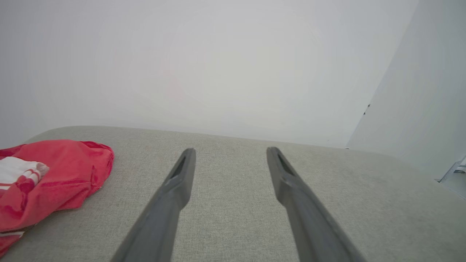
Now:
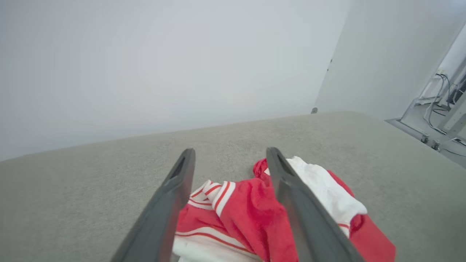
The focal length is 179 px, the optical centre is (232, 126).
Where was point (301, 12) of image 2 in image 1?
[345, 57]
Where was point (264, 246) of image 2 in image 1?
hidden
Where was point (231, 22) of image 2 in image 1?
[282, 55]
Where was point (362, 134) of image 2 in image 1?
[394, 172]
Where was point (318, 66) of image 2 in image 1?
[355, 107]
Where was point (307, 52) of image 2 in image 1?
[346, 92]
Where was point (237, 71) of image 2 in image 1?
[279, 96]
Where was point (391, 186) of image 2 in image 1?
[421, 219]
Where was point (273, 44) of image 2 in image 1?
[316, 79]
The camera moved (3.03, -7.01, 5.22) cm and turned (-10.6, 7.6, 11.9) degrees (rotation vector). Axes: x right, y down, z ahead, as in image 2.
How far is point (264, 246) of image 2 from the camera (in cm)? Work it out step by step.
In image 1: hidden, so can't triangulate
Depth: about 18.5 cm
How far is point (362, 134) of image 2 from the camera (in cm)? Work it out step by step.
In image 1: (394, 172)
Lens distortion: too large to triangulate
Depth: about 43.9 cm
